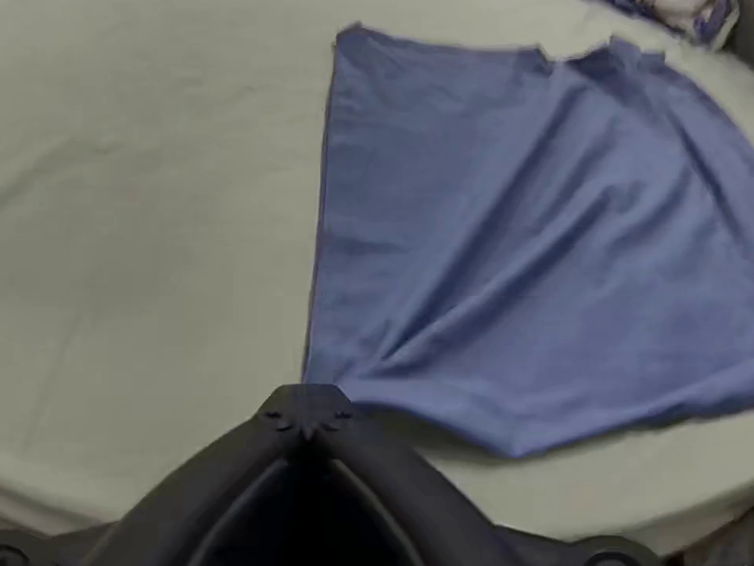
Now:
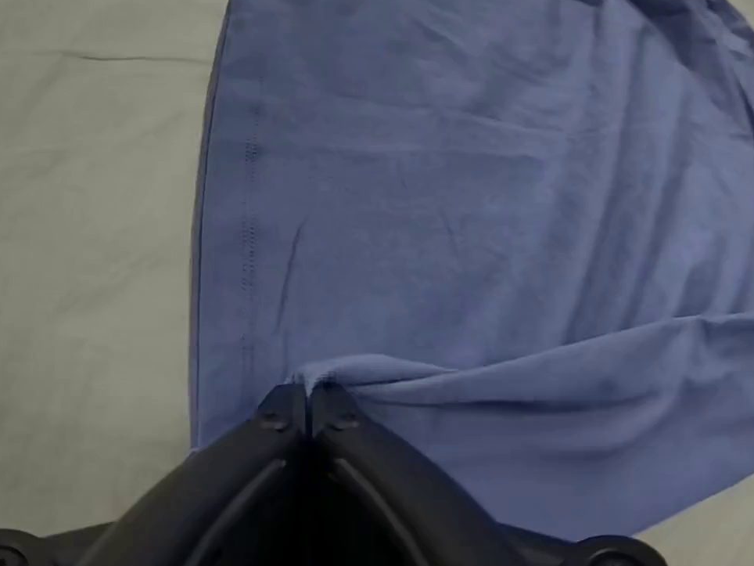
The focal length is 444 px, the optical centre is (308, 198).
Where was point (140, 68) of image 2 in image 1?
[292, 93]
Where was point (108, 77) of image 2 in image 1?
[276, 96]
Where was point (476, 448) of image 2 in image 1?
[472, 232]
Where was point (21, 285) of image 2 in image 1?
[235, 163]
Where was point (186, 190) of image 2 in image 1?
[321, 135]
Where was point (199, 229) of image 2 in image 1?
[328, 148]
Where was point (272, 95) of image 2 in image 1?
[360, 106]
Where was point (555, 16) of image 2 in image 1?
[519, 80]
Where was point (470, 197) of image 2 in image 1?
[461, 147]
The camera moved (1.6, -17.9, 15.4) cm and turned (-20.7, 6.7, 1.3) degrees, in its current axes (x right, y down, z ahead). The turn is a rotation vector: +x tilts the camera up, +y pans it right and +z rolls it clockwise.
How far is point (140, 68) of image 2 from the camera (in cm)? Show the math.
Match in image 1: (292, 93)
Lens distortion: too large to triangulate
Depth by eye ~ 20.0 cm
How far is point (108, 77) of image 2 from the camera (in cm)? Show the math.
Match in image 1: (276, 96)
Lens distortion: too large to triangulate
Depth by eye ~ 19.6 cm
